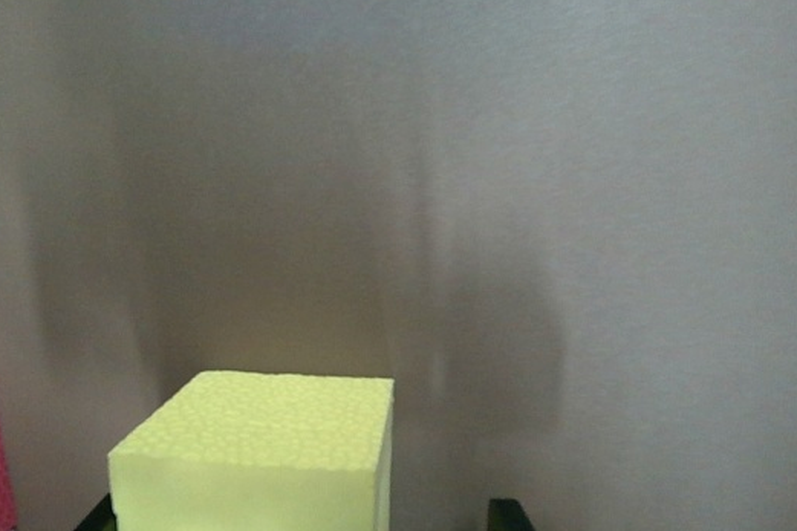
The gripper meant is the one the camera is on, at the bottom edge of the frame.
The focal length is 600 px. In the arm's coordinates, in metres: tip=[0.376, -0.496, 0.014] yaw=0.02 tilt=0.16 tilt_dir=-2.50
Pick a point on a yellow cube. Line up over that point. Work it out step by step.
Yellow cube: at (257, 530)
Where the gripper would land: (314, 529)
Offset right in the image ≈ -0.006 m
Offset up in the image ≈ 0.020 m
Image right, in the arm's axes = (cos(yaw), sin(yaw)) = (cos(0.02), sin(0.02)) = (1.000, 0.020)
Image up, in the arm's axes = (-sin(yaw), cos(yaw)) = (-0.020, 1.000)
Move = offset right × image right + offset up × image up = -0.006 × (1.000, 0.020) + 0.020 × (-0.020, 1.000) = (-0.006, 0.020) m
New position = tip + move = (0.376, -0.496) + (-0.006, 0.020) = (0.370, -0.476) m
Length of the move = √((-0.006)² + 0.020²) = 0.021 m
Lined up before moving (within 0.02 m)? 0.021 ≥ 0.02, so no
